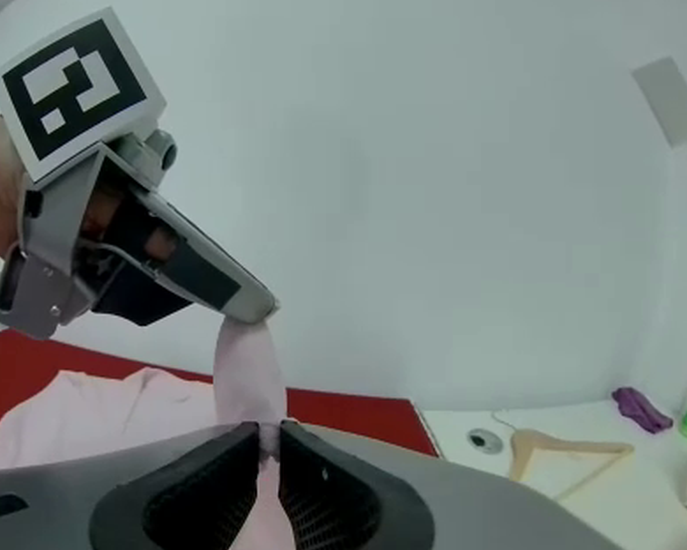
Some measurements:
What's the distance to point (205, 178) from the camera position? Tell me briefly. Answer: 438 mm.
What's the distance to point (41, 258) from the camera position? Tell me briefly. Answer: 71 mm.
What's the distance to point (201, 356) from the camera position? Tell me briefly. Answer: 476 mm.
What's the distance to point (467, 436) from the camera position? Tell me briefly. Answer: 413 mm.
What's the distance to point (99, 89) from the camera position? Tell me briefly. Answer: 66 mm.
